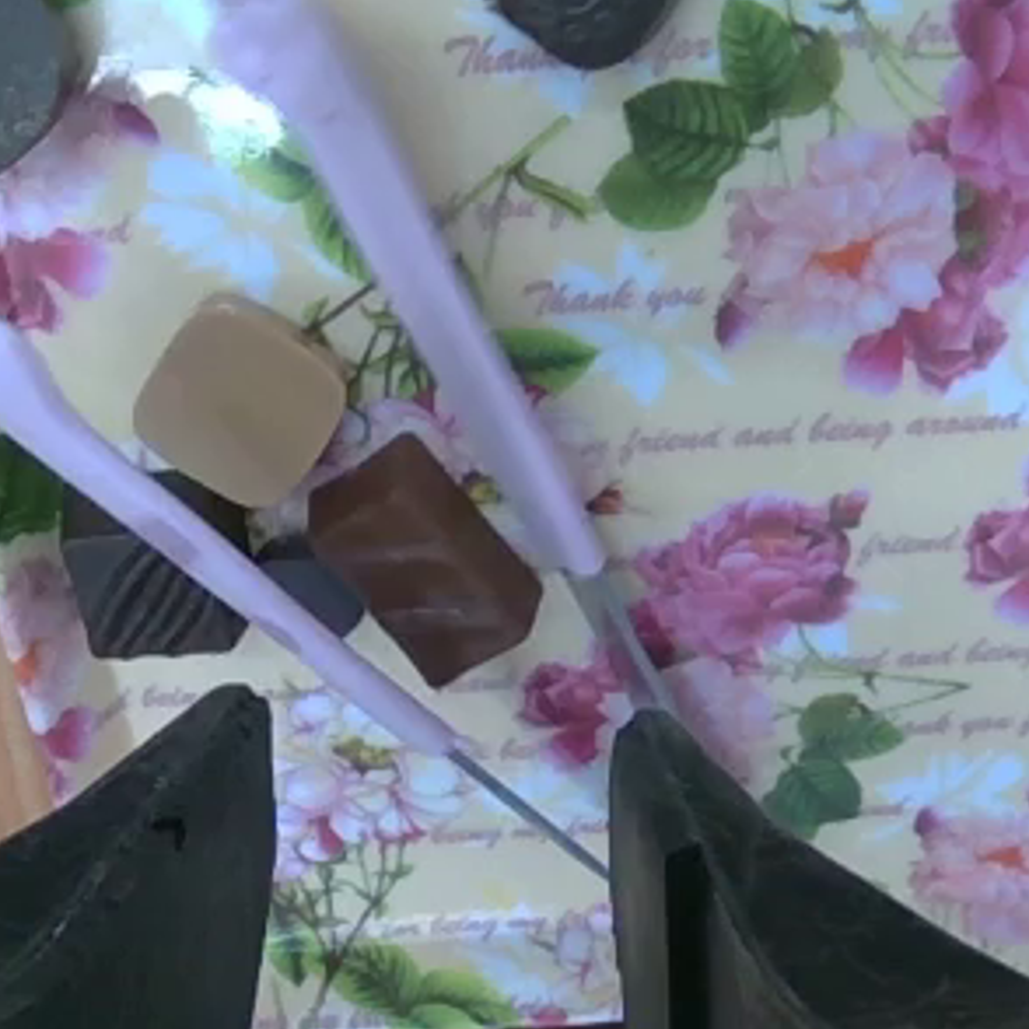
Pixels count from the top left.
In which horizontal direction must the tan square be translated to be centred in the frame?
right

Looking at this image, is the tan square too wide for a gripper whose fingers open to 0.047 metres?
no

